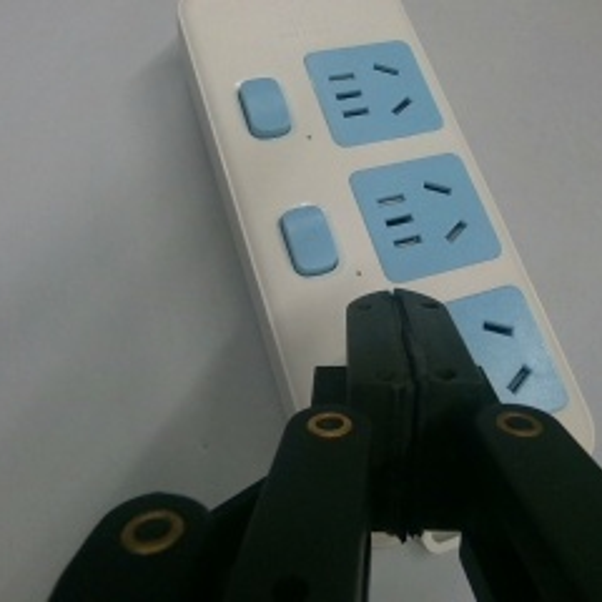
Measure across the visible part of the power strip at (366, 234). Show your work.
Physical size ≈ 7.2 cm
Opposite edges: (251, 287), (482, 182)
Apparent size = √((482 - 251)² + (287 - 182)²) = 254 px
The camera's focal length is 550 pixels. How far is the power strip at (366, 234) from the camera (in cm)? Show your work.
Distance from the camera = focal length · physical size / apparent size = 550 · 7.2 / 254 = 15.6 cm
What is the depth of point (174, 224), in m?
0.168
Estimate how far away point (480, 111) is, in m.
0.202
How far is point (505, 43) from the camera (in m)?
0.216
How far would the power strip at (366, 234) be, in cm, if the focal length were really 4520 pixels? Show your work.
Distance from the camera = focal length · physical size / apparent size = 4520 · 7.2 / 254 = 128.1 cm
